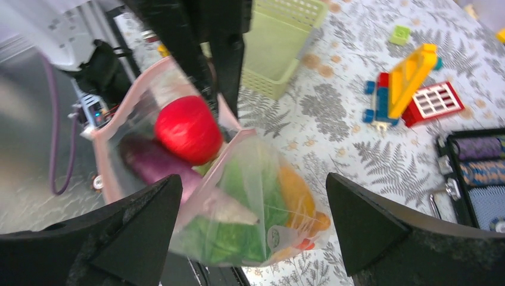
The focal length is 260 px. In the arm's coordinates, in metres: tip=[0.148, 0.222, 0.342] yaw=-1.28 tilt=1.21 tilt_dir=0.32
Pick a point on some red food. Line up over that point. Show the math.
Red food: at (186, 129)
Going straight down, the gripper lands at: (270, 217)
Gap right in the picture ≈ -0.072 m
Gap up in the picture ≈ 0.065 m
Picture right, in the arm's axes = (cos(yaw), sin(yaw)) = (cos(-1.28), sin(-1.28)) = (0.287, -0.958)
Picture up, in the arm's axes = (-sin(yaw), cos(yaw)) = (0.958, 0.287)
Move = gap right · picture right + gap up · picture up = -0.072 · (0.287, -0.958) + 0.065 · (0.958, 0.287) = (0.042, 0.088) m
Goal = tip + move = (0.148, 0.222) + (0.042, 0.088) = (0.190, 0.310) m
Length of the move = √(0.042² + 0.088²) = 0.098 m
Lined up before the move (within 0.02 m)? 0.098 ≥ 0.02, so no
